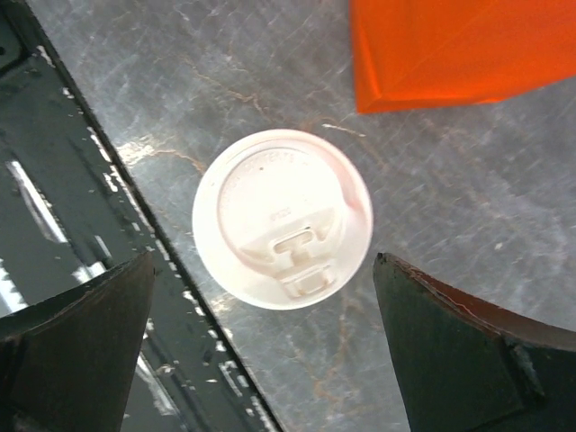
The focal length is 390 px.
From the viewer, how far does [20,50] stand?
271 millimetres

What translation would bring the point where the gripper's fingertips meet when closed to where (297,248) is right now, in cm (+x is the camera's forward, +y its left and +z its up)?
(3.8, -1.4, 0.2)

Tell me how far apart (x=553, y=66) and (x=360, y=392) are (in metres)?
0.261

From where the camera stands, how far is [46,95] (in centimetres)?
28.1

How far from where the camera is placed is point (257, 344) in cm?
31.0

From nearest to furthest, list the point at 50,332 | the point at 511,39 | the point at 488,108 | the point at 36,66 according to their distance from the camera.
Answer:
the point at 50,332
the point at 511,39
the point at 36,66
the point at 488,108

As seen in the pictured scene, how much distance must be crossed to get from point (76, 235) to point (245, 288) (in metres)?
0.178

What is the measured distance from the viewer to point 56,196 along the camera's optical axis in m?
0.286

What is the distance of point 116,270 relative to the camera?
0.119 meters

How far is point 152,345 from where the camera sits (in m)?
0.302

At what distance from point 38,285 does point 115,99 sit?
15.5 cm

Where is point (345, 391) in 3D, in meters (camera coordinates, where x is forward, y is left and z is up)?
(0.318, -0.046, -0.144)

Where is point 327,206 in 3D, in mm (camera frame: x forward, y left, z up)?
(185, -18, 4)

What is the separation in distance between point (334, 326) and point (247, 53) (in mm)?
223

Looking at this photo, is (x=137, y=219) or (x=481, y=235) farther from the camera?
(x=481, y=235)

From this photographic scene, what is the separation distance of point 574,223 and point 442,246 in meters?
0.110

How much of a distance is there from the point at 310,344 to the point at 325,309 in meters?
0.031

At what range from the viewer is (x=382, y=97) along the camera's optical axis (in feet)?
0.806

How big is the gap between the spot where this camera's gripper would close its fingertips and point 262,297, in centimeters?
4.1

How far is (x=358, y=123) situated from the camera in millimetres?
304

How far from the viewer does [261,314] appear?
0.308 metres

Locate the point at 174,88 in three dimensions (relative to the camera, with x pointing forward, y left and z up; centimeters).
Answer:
(29.0, 8.6, 9.6)

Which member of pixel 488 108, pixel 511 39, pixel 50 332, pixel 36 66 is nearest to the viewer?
pixel 50 332

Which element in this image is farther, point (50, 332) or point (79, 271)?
point (79, 271)

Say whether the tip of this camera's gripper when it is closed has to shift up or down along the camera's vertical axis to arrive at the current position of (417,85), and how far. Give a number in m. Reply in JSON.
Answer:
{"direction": "up", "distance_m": 0.090}

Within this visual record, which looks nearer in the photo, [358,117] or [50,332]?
[50,332]

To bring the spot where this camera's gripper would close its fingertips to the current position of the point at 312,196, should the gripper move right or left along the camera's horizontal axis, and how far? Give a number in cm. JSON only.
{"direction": "right", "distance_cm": 2.1}
